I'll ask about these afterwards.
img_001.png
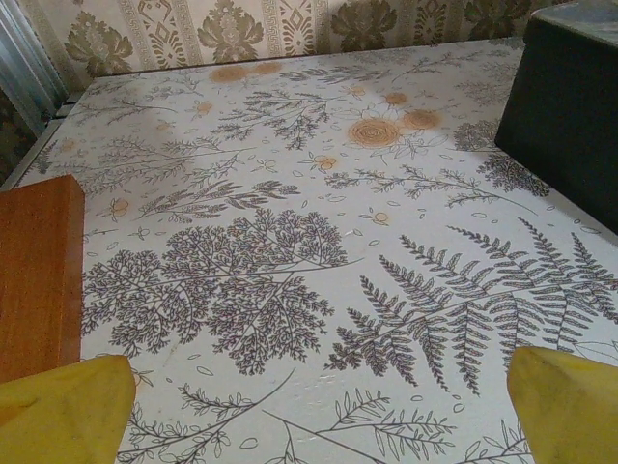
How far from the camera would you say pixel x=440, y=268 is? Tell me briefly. Roughly 20.4 centimetres.
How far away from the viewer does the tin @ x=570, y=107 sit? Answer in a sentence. It's about 21.2 centimetres away.
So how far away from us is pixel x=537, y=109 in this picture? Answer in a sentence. I'd estimate 23.2 centimetres.
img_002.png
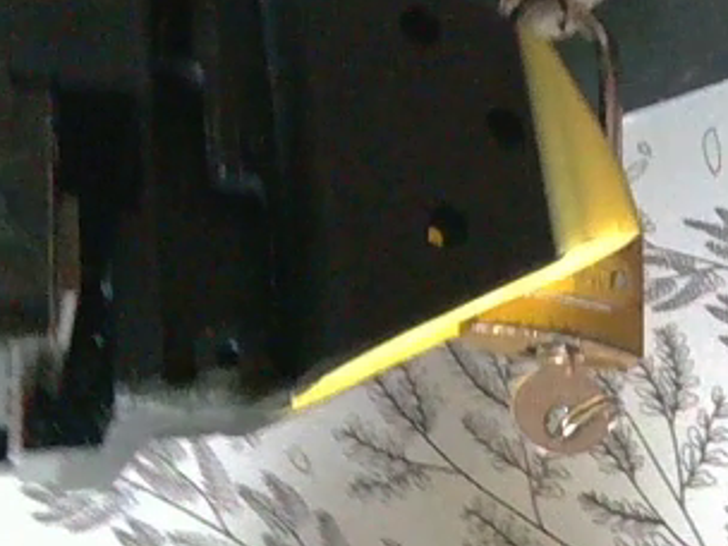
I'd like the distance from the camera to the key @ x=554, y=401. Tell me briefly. Around 14.6 centimetres.
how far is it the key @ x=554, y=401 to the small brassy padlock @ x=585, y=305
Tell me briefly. Close to 1.6 centimetres.
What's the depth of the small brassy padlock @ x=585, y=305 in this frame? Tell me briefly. Estimated at 14.5 centimetres.
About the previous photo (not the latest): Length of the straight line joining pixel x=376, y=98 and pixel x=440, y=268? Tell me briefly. About 18.8 centimetres.
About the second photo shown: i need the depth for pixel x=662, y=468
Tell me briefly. 19.4 centimetres or so.
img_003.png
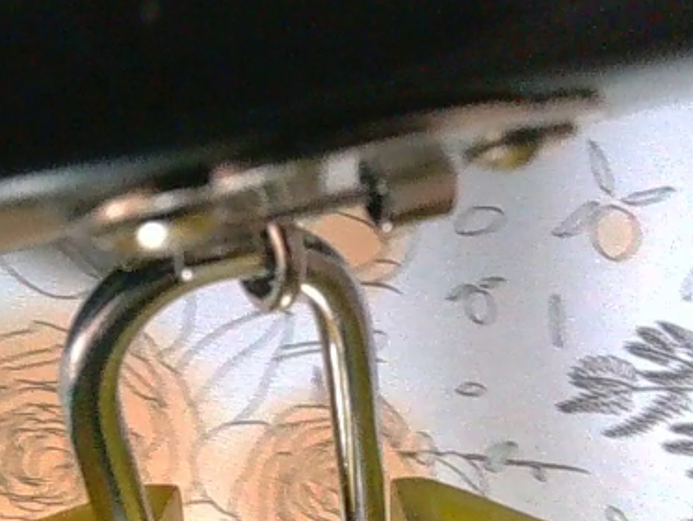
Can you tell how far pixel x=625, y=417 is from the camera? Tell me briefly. Looks like 13.1 centimetres.
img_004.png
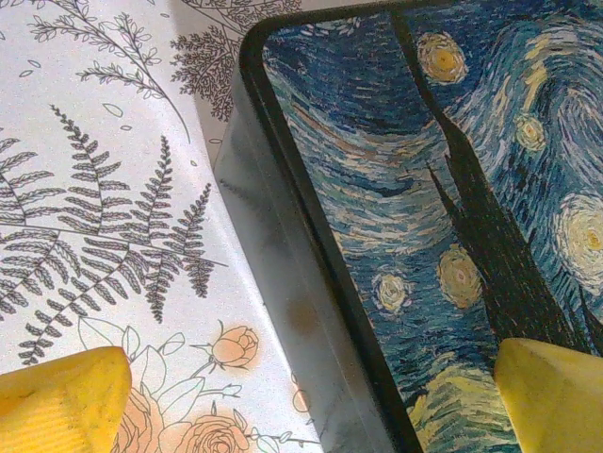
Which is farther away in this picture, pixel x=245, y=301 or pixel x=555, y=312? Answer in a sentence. The farther one is pixel x=245, y=301.
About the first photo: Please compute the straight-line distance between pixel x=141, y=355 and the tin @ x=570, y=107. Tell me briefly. Around 26.6 centimetres.
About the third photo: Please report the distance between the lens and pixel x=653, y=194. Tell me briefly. Roughly 13.2 centimetres.
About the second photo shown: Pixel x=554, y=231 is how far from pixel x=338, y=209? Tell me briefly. Estimated: 3.0 centimetres.
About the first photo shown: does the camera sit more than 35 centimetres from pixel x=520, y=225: no
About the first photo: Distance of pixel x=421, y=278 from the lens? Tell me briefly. About 20.0 centimetres from the camera.
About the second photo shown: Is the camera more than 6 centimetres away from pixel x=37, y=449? yes
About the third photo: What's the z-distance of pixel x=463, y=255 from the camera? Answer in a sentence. It's roughly 12.1 centimetres from the lens.
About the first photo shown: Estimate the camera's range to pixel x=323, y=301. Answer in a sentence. It's 19.5 centimetres away.
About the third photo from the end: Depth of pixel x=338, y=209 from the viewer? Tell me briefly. 11.1 centimetres or so.
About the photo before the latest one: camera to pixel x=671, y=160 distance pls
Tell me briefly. Somewhere near 13.4 centimetres.
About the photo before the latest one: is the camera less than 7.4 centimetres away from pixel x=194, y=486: no
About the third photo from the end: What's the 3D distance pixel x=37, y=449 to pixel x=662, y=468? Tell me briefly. Approximately 12.9 centimetres.
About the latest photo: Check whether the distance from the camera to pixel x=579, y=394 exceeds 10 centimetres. no
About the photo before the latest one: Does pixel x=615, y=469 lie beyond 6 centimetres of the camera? yes
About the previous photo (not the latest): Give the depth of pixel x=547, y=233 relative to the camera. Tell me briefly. About 12.6 centimetres.
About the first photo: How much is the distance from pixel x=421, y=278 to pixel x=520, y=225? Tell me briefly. Roughly 7.4 centimetres.
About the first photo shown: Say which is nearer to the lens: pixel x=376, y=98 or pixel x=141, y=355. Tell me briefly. Closer: pixel x=141, y=355
